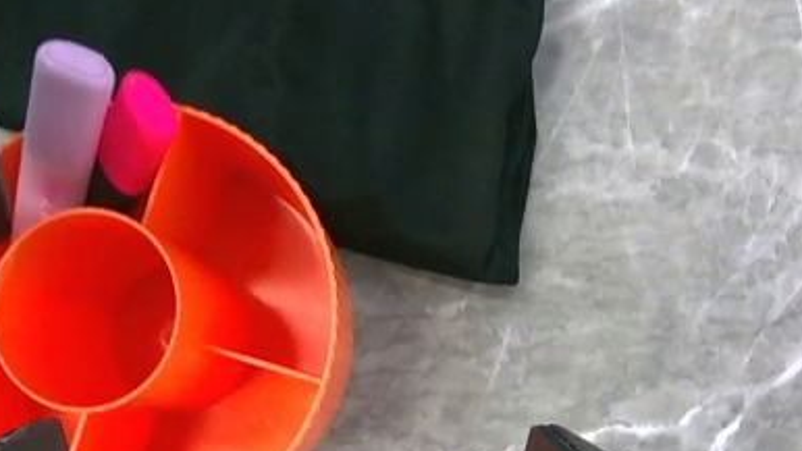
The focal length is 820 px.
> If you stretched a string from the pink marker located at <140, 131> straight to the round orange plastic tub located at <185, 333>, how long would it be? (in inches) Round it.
Close to 3 inches.
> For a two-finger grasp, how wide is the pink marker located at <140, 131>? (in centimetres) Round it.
That'd be about 2 centimetres.
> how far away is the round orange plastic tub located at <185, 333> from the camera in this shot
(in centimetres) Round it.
The round orange plastic tub located at <185, 333> sits about 25 centimetres away.
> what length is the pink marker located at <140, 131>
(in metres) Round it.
It's about 0.04 metres long.
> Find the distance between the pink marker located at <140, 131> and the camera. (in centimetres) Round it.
It's 26 centimetres away.
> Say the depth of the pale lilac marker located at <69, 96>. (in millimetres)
245 millimetres or so.
